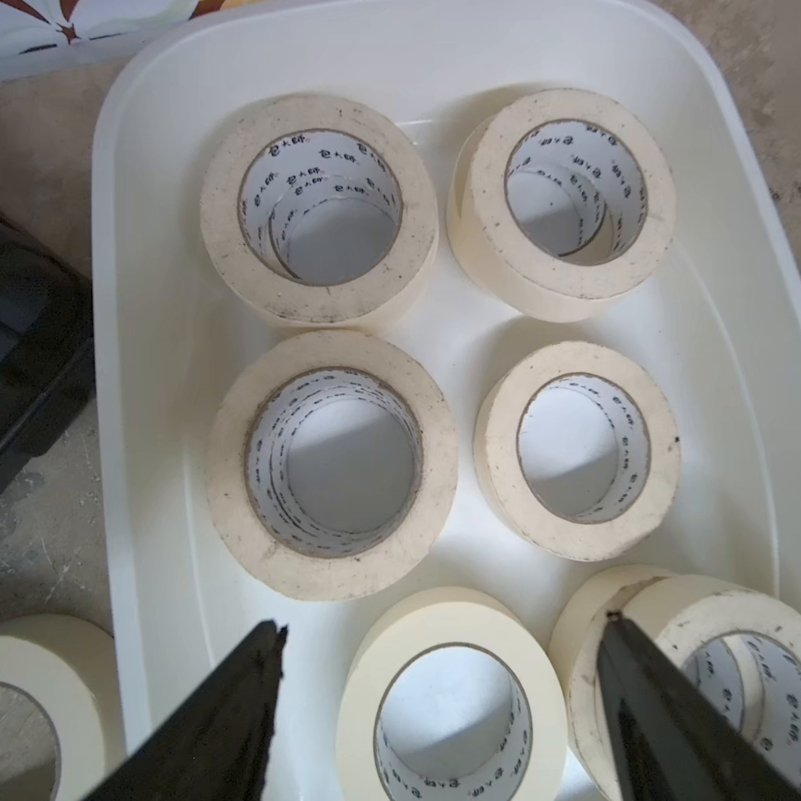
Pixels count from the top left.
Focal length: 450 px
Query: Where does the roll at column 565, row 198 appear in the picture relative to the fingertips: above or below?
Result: above
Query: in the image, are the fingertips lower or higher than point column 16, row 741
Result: higher
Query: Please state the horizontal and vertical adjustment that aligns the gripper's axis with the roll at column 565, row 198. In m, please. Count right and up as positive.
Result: (0.082, 0.059)
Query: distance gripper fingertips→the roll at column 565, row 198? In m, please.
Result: 0.303
